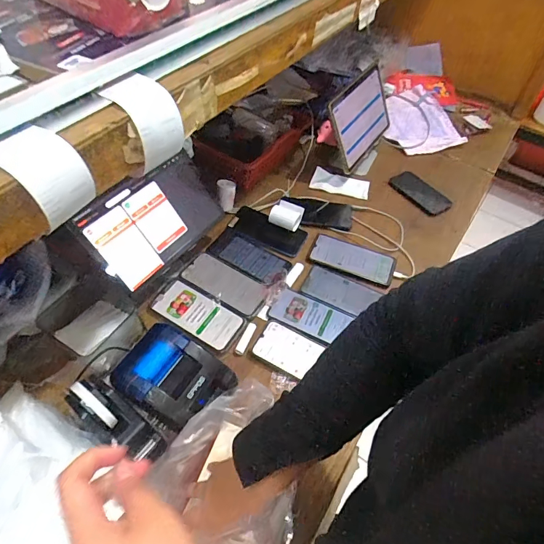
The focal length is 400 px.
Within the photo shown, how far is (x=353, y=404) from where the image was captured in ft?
1.305

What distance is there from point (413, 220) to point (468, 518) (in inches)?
26.92

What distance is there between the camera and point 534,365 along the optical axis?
333mm

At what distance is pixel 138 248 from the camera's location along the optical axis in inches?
26.91

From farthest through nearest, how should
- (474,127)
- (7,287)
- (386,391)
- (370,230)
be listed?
1. (474,127)
2. (370,230)
3. (7,287)
4. (386,391)

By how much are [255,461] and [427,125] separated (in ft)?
3.495

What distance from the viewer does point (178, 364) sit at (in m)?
0.580

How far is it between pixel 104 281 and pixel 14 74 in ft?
1.073

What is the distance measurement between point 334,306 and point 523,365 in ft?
1.374

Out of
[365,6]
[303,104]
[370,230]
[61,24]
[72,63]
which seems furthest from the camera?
[303,104]

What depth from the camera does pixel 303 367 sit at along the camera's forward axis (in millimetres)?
660

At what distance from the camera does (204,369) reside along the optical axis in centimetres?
58.8

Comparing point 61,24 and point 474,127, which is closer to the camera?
point 61,24

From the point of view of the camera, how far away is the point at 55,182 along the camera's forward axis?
1.160ft

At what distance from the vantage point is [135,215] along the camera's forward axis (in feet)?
2.221

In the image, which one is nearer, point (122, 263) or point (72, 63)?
point (72, 63)

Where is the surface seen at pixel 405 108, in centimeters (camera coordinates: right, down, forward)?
(39.5, -48.6, 117.6)

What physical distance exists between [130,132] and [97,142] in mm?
38

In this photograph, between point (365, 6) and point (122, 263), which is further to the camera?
point (365, 6)

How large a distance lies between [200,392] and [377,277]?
1.361ft

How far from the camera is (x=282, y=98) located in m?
1.001

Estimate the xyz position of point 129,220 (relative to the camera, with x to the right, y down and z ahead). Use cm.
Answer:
(-24.1, -8.7, 67.1)

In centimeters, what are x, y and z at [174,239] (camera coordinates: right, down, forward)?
(-18.0, -6.0, 73.2)
